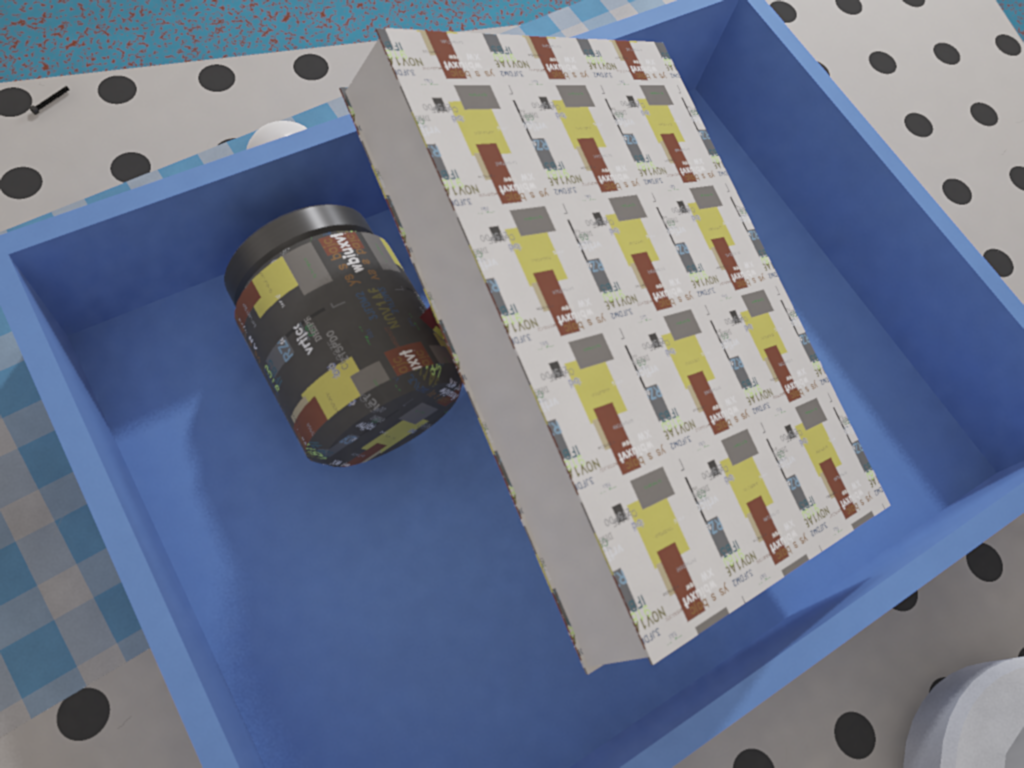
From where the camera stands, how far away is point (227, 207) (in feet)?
1.24

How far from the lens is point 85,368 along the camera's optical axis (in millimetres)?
392

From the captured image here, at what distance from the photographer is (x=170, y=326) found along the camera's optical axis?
40.7 centimetres

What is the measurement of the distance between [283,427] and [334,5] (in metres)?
1.21

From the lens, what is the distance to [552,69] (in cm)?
33.5

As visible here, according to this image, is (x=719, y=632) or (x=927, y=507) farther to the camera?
(x=927, y=507)

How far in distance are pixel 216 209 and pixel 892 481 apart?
1.168 feet

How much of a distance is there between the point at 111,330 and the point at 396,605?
18.8 centimetres

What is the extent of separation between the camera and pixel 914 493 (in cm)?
43.3

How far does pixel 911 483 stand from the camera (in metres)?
0.43

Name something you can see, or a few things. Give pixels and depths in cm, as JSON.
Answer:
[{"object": "bolt", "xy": [48, 100], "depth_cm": 44.6}, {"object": "book", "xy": [611, 327], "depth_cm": 30.0}]

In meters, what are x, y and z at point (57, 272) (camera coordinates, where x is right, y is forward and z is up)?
(-0.191, 0.356, 0.047)

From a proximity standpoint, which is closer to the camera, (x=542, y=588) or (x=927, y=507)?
(x=542, y=588)

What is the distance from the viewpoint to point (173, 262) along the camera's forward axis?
0.39 metres

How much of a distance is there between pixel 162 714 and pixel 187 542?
0.07 metres

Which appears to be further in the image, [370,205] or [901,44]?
[901,44]

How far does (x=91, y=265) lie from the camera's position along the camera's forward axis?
1.192 ft

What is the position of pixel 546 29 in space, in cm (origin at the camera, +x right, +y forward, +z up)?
(2.1, 52.6, 22.1)
